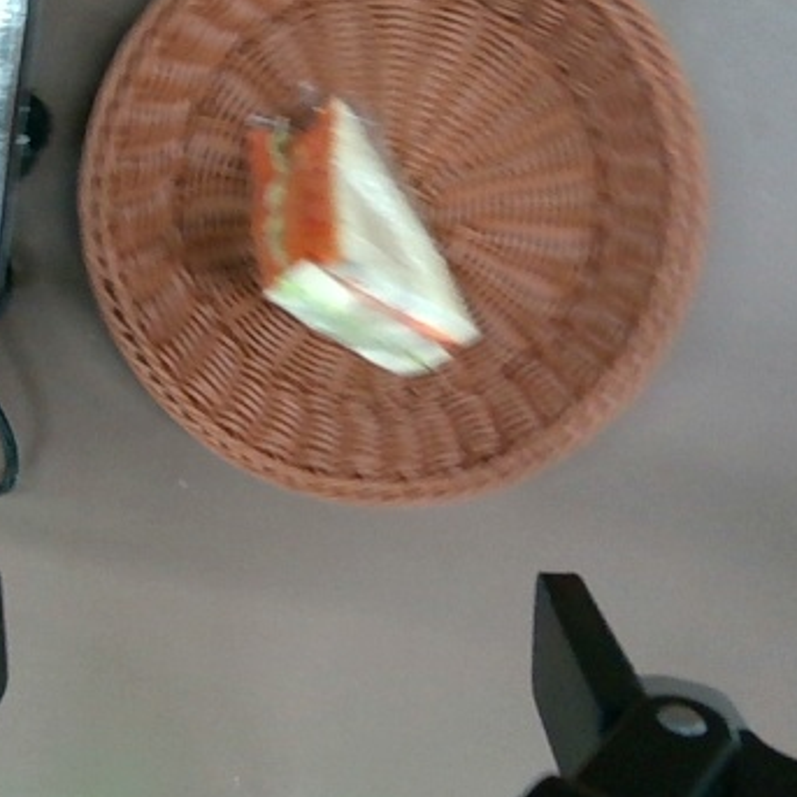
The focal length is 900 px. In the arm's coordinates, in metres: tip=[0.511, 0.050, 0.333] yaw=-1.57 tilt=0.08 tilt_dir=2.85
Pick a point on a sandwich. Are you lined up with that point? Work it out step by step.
Sandwich: at (347, 240)
Where the gripper would land: (321, 302)
Gap right in the image: about 0.011 m
Gap up in the image: about 0.026 m
Image right, in the arm's axes = (cos(yaw), sin(yaw)) = (cos(-1.57), sin(-1.57)) = (0.001, -1.000)
Image up, in the arm's axes = (-sin(yaw), cos(yaw)) = (1.000, 0.001)
Move = gap right * image right + gap up * image up = 0.011 * (0.001, -1.000) + 0.026 * (1.000, 0.001) = (0.026, -0.011) m
New position = tip + move = (0.511, 0.050) + (0.026, -0.011) = (0.537, 0.039) m
Distance to move = sqrt(0.026^2 + (-0.011)^2) = 0.028 m
Lined up (within 0.02 m)? 0.028 >= 0.02, so no
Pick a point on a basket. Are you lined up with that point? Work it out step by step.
Basket: at (570, 191)
Where the gripper would land: (321, 302)
Gap right in the image: about 0.123 m
Gap up in the image: about 0.030 m
Image right, in the arm's axes = (cos(yaw), sin(yaw)) = (cos(-1.57), sin(-1.57)) = (0.001, -1.000)
Image up, in the arm's axes = (-sin(yaw), cos(yaw)) = (1.000, 0.001)
Move = gap right * image right + gap up * image up = 0.123 * (0.001, -1.000) + 0.030 * (1.000, 0.001) = (0.030, -0.123) m
New position = tip + move = (0.511, 0.050) + (0.030, -0.123) = (0.541, -0.073) m
Distance to move = sqrt(0.030^2 + (-0.123)^2) = 0.127 m
Lined up (within 0.02 m)? 0.127 >= 0.02, so no
